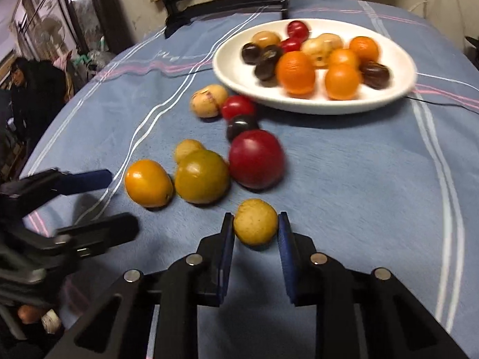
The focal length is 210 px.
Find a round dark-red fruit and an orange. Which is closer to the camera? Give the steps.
Round dark-red fruit: pixel (257, 157), depth ≈ 13.7 cm
Orange: pixel (295, 71), depth ≈ 18.2 cm
Comparison: 13.7 < 18.2
Closer to the camera: round dark-red fruit
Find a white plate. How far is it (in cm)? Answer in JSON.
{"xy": [236, 74], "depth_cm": 24.1}
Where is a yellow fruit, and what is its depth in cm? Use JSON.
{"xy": [149, 186], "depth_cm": 14.5}
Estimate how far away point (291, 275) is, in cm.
7.3
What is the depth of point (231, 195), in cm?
15.7
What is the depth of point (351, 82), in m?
0.17
